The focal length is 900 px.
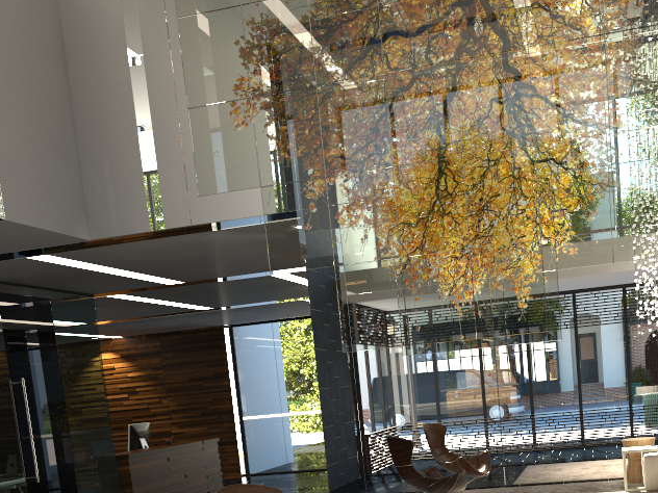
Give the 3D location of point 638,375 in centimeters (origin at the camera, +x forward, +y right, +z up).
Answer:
(636, 223, -88)

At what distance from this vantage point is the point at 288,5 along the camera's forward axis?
646cm

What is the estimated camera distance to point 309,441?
16.5 m

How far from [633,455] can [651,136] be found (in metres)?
2.20

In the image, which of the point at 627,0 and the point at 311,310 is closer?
the point at 627,0

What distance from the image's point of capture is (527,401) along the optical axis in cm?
657

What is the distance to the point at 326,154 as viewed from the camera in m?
6.27

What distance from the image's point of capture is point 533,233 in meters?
5.81

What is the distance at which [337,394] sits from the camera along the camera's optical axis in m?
7.01

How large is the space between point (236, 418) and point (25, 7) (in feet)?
33.8

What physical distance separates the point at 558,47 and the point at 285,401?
11.7 metres

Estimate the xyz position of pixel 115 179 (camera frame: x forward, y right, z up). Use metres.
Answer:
(7.76, -1.69, 0.48)

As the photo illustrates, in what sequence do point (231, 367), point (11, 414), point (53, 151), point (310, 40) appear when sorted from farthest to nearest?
point (231, 367) → point (11, 414) → point (53, 151) → point (310, 40)

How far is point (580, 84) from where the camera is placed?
5.84 metres

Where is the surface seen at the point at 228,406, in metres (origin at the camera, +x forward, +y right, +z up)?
(16.65, -1.88, -2.87)

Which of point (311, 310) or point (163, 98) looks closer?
point (311, 310)

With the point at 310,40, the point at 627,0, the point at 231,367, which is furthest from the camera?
the point at 231,367

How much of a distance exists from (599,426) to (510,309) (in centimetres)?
135

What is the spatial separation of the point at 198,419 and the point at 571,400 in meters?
11.3

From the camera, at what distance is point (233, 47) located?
6.55 metres

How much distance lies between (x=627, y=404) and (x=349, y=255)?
2277mm

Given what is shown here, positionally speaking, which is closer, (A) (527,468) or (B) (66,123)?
(A) (527,468)

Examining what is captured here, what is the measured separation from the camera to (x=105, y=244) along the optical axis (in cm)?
802
